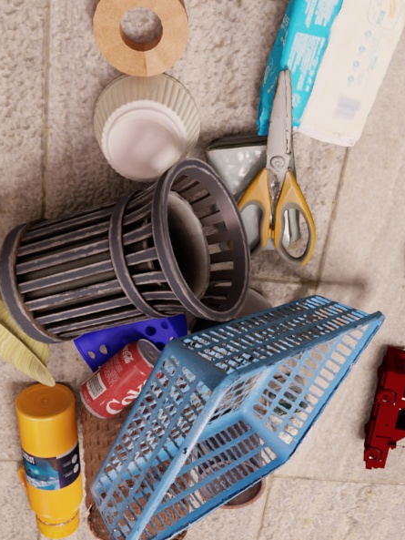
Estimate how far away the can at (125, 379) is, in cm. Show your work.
Opposite edges: (154, 345), (90, 412)
Physical size across the line of sight: about 10.7 cm
Size in pixels = sqrt((154 - 90)^2 + (412 - 345)^2) = 93 px
Focal length: about 840 px
Depth = focal length * physical size / size in pixels = 840 * 10.7 / 93 = 96.6 cm
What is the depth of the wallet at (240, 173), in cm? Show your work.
Opposite edges: (243, 133), (301, 255)
Physical size across the line of sight: about 15.1 cm
Size in pixels = sqrt((301 - 243)^2 + (255 - 133)^2) = 135 px
Depth = focal length * physical size / size in pixels = 840 * 15.1 / 135 = 94.0 cm
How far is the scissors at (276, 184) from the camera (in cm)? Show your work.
Opposite edges: (280, 71), (308, 259)
Physical size across the line of sight: about 20.0 cm
Size in pixels = sqrt((308 - 280)^2 + (259 - 71)^2) = 190 px
Depth = focal length * physical size / size in pixels = 840 * 20.0 / 190 = 88.4 cm
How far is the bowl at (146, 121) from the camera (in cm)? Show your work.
Opposite edges: (146, 76), (146, 181)
Physical size across the line of sight: about 11.0 cm
Size in pixels = 181 - 76 = 105 px
Depth = focal length * physical size / size in pixels = 840 * 11.0 / 105 = 88.0 cm
